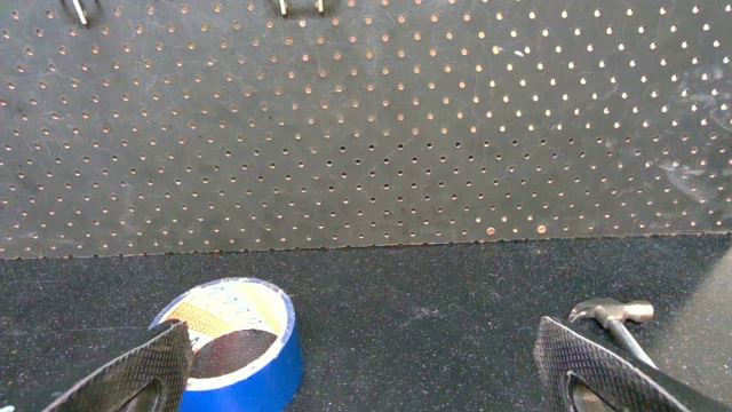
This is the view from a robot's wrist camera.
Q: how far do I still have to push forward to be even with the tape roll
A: 5.3 inches
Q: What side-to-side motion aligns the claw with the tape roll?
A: 3.8 inches to the left
